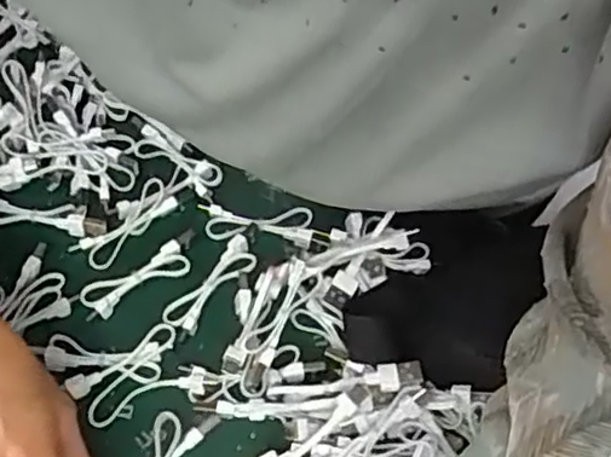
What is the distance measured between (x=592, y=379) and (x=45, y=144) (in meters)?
0.34

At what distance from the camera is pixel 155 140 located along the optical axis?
18.18 inches

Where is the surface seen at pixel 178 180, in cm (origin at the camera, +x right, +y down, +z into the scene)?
(-7.9, -2.9, 45.5)

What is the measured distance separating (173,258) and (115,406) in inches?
3.55

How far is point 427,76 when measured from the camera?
0.868 feet

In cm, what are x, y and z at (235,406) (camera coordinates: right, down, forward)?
(-3.7, 9.3, 38.1)

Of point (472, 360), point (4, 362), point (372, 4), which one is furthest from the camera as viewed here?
point (472, 360)

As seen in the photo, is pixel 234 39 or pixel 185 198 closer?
pixel 234 39

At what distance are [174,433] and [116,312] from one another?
0.257 ft

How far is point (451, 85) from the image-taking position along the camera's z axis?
259mm

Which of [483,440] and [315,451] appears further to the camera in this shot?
[315,451]

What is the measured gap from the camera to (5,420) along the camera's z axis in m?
0.29

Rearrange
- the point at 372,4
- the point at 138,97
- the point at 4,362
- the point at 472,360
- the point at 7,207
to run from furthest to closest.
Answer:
the point at 7,207 > the point at 472,360 > the point at 138,97 > the point at 4,362 > the point at 372,4

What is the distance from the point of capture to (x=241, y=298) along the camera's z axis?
0.42 meters

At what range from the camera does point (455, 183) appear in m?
0.31

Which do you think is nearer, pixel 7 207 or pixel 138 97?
pixel 138 97

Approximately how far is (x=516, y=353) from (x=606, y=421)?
0.05m

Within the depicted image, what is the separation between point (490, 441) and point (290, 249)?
0.680 feet

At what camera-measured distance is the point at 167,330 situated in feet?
1.31

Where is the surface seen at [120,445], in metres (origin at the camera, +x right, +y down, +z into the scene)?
(-0.097, 0.114, 0.378)

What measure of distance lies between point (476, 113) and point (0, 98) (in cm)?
32.7

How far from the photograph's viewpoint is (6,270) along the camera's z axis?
410mm

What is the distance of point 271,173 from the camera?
1.229 ft
